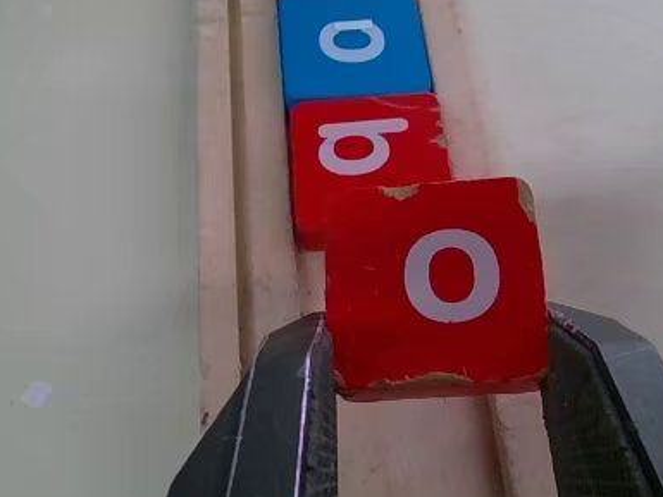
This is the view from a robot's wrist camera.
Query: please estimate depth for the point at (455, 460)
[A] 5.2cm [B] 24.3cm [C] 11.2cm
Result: [C]
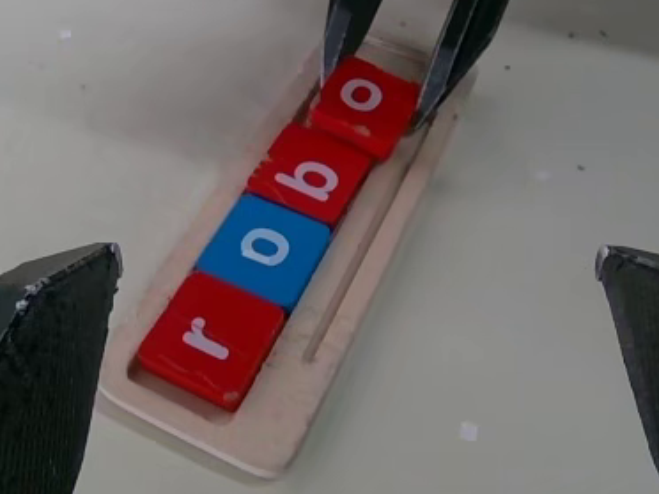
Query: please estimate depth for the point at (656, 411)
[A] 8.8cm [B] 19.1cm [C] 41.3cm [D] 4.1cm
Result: [A]
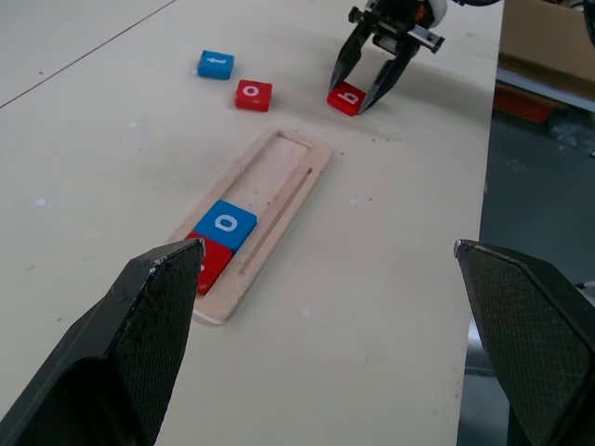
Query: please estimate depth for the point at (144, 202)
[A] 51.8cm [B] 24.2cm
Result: [B]
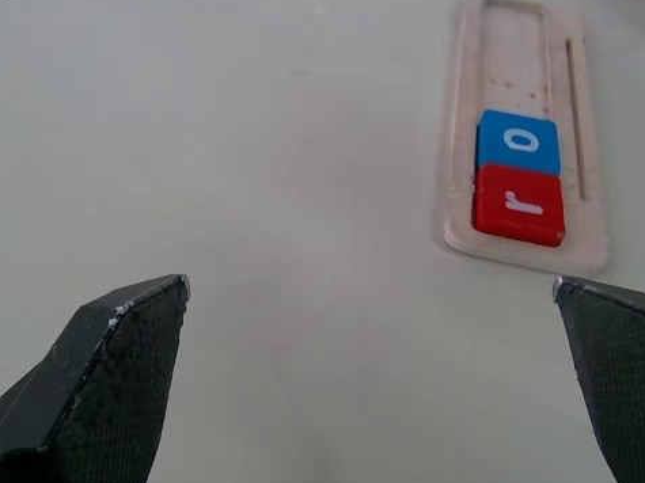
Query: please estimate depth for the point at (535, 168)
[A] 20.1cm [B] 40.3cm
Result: [A]
